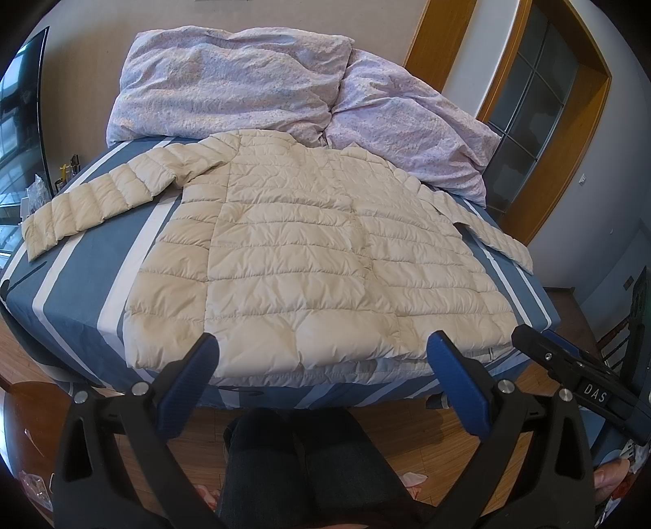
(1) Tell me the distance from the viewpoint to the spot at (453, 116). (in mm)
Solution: 585 mm
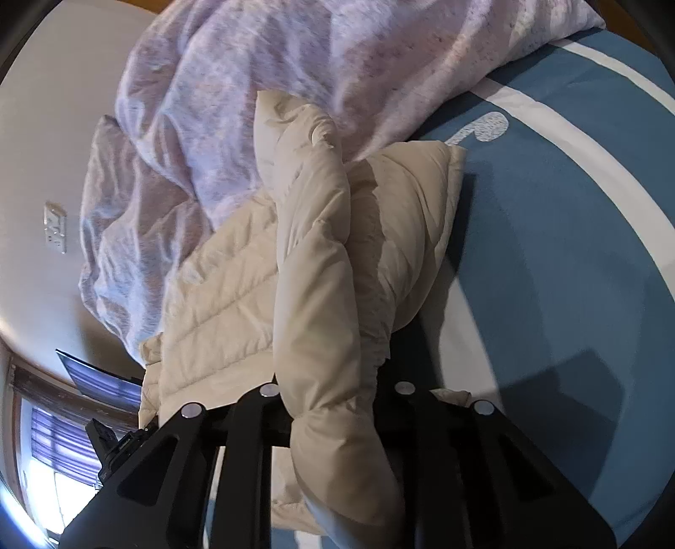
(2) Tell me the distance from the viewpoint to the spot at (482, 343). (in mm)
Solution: 107 mm
